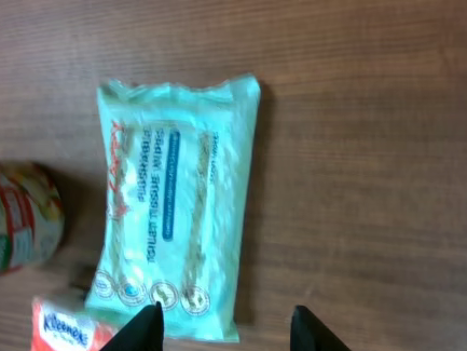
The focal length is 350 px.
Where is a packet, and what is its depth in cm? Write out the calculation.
Pixel: (178, 129)
Endpoints: (166, 333), (179, 86)
Size in pixels = sqrt((179 - 166)^2 + (333 - 86)^2) = 247 px
True size: about 11.5 cm
Distance = focal length * true size / size in pixels = 350 * 11.5 / 247 = 16.3 cm
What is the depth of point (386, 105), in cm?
15.3
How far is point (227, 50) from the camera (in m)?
0.171
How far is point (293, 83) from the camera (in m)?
0.163
